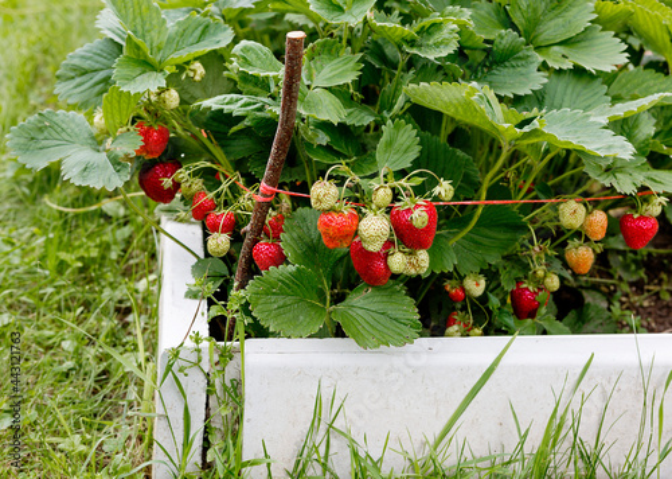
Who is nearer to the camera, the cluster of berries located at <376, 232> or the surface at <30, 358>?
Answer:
It looks like the cluster of berries located at <376, 232> is nearer.
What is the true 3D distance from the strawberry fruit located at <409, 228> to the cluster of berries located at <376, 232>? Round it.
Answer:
I get 3 cm.
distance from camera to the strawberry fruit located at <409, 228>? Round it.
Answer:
86 cm.
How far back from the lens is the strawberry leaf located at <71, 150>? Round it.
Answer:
Somewhere near 92 cm.
